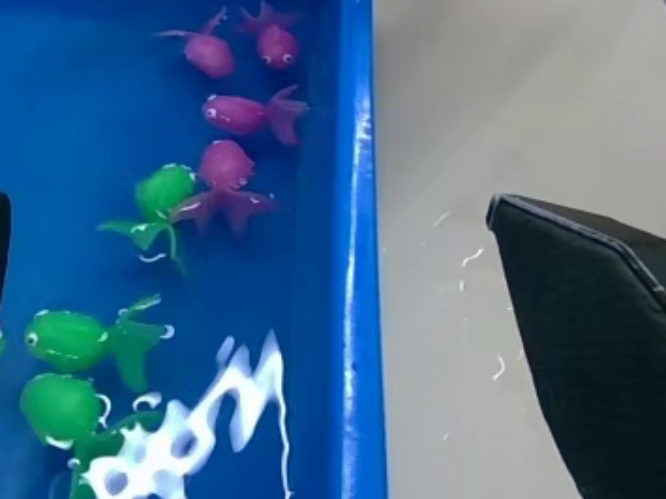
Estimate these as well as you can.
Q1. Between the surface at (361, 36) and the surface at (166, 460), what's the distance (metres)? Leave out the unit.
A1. 0.134

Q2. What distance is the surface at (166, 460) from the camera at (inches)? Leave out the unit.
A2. 7.7

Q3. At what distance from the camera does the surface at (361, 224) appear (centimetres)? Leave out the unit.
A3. 18.3

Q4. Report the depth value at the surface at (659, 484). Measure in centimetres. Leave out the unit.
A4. 7.2

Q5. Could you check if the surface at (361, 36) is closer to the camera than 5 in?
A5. No.

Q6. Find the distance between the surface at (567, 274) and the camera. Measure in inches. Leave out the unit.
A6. 3.4

